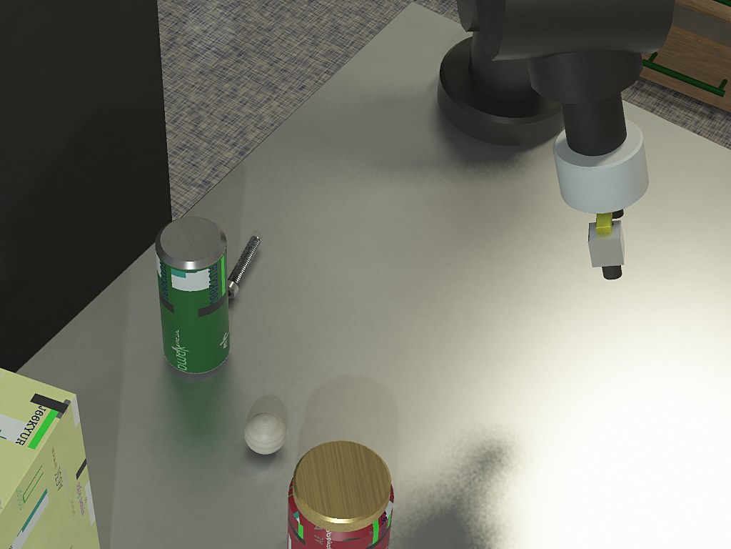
Question: What's the range from the camera to the jar located at column 340, row 499 in m? Number only.
Answer: 1.05

Question: What's the distance from my viewpoint to the ball located at column 265, row 432 in m? Number only.
Answer: 1.17

Question: distance camera the bolt located at column 242, row 266
I need it in m. Number only.
Answer: 1.30

Question: Of the point at column 49, row 402 and the point at column 184, row 196, which one is farther from the camera?
Answer: point at column 184, row 196

